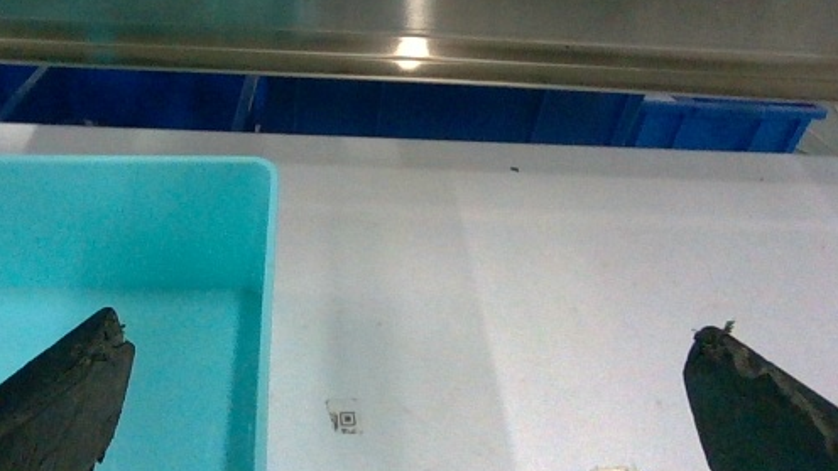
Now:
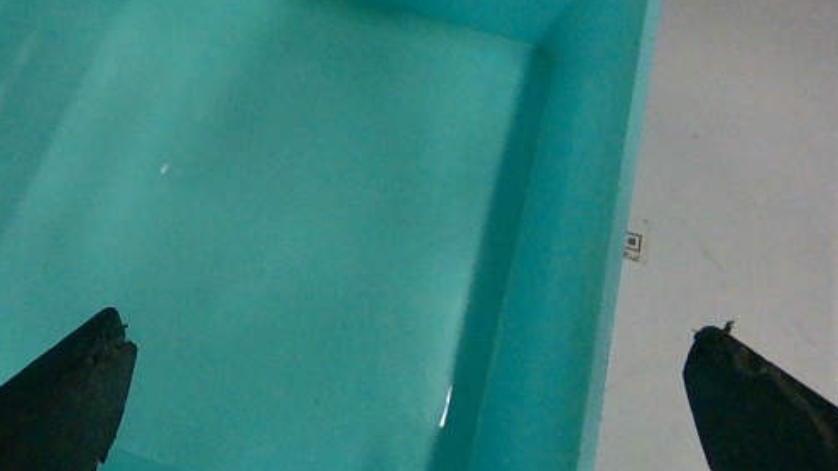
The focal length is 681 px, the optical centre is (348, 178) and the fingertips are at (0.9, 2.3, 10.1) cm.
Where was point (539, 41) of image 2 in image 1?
[243, 283]
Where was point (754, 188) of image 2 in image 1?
[429, 348]
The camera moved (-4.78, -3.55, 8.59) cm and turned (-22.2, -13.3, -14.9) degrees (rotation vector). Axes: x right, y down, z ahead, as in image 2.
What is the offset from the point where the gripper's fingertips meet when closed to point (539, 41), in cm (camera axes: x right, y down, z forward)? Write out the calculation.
Same point in image 1: (243, 283)
Lens distortion: small
Without the rotation = (243, 283) rotated by (22.2, 13.3, 14.9) degrees = (413, 7)
Parallax in x = 413 - 539 = -126 px
Pixels from centre = 413 - 348 = 65 px
Depth = (focal length * move right - pixels from centre * move ahead) / parallax = (681 * (-4.78) - 65 * 8.59) / (-126) = (-3255.18 - 558.35) / (-126) = -3813.53 / (-126) = 30.3 cm
Right of the camera = (x - centre x) * depth / focal length = (539 - 348) * 30.3 / 681 = 8.5 cm
Down from the camera = (y - centre y) * depth / focal length = (41 - 178) * 30.3 / 681 = -6.1 cm
From the fingertips = (right, down, depth) - fingertips = (8.5, -6.1, 30.3) - (0.9, 2.3, 10.1) = (7.6, -8.4, 20.2) cm
Would closing now pinch that exact spot? no
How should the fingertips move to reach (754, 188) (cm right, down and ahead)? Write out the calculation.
Same point in image 1: (429, 348)
Lens distortion: small
Without the rotation = (429, 348) rotated by (22.2, 13.3, 14.9) degrees = (579, 120)
Parallax in x = 579 - 754 = -175 px
Pixels from centre = 579 - 348 = 231 px
Depth = (focal length * move right - pixels from centre * move ahead) / parallax = (681 * (-4.78) - 231 * 8.59) / (-175) = (-3255.18 - 1984.29) / (-175) = -5239.47 / (-175) = 29.9 cm
Right of the camera = (x - centre x) * depth / focal length = (754 - 348) * 29.9 / 681 = 17.8 cm
Down from the camera = (y - centre y) * depth / focal length = (188 - 178) * 29.9 / 681 = 0.4 cm
From the fingertips = (right, down, depth) - fingertips = (17.8, 0.4, 29.9) - (0.9, 2.3, 10.1) = (16.9, -1.9, 19.8) cm
Would closing now pinch that exact spot? no
